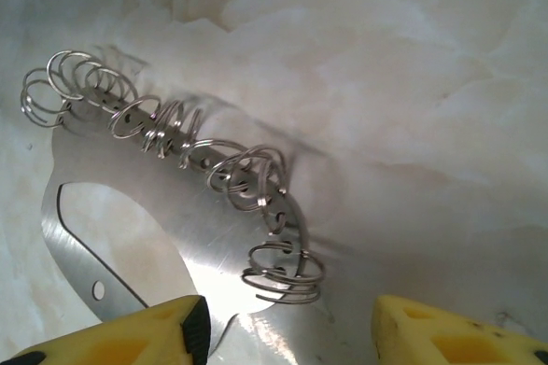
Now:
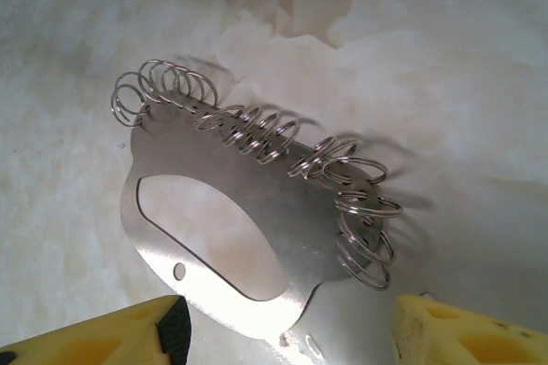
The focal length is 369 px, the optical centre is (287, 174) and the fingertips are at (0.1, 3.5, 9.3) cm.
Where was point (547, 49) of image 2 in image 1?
[427, 22]
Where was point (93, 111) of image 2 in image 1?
[2, 110]
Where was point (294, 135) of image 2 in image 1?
[194, 129]
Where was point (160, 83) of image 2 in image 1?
[72, 80]
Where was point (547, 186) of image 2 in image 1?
[427, 168]
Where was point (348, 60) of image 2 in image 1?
[241, 43]
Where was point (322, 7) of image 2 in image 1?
out of view
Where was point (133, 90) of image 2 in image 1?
[47, 85]
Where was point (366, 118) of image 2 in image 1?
[258, 104]
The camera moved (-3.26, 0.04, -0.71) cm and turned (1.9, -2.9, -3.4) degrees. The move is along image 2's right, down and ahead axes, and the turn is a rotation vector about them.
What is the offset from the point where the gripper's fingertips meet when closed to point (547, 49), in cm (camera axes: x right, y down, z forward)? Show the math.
Same point in image 1: (427, 22)
Lens distortion: small
Without the rotation = (427, 22) rotated by (-1.9, 2.9, 3.4) degrees = (455, 42)
Disparity in x = 455 - 547 = -92 px
Pixels from centre = 455 - 287 = 168 px
Depth = (focal length * move right - pixels from centre * move ahead) / disparity = (369 * (-3.26) - 168 * (-0.71)) / (-92) = (-1202.94 - (-119.28)) / (-92) = -1083.66 / (-92) = 11.8 cm
Right of the camera ≈ 8.5 cm
Down from the camera ≈ -4.0 cm
From the fingertips = (right, down, depth) - fingertips = (8.5, -4.0, 11.8) - (0.1, 3.5, 9.3) = (8.4, -7.5, 2.5) cm
If I closed now, would that point be between the fingertips? no
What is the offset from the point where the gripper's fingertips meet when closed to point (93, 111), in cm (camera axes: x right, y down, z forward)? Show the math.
Same point in image 1: (2, 110)
Lens distortion: small
Without the rotation = (2, 110) rotated by (-1.9, 2.9, 3.4) degrees = (36, 109)
Disparity in x = 36 - 93 = -57 px
Pixels from centre = 36 - 287 = -251 px
Depth = (focal length * move right - pixels from centre * move ahead) / disparity = (369 * (-3.26) - (-251) * (-0.71)) / (-57) = (-1202.94 - 178.21) / (-57) = -1381.15 / (-57) = 24.2 cm
Right of the camera ≈ -12.9 cm
Down from the camera ≈ -4.2 cm
From the fingertips = (right, down, depth) - fingertips = (-12.9, -4.2, 24.2) - (0.1, 3.5, 9.3) = (-13.0, -7.7, 14.9) cm
If I closed now, would that point be between the fingertips? no
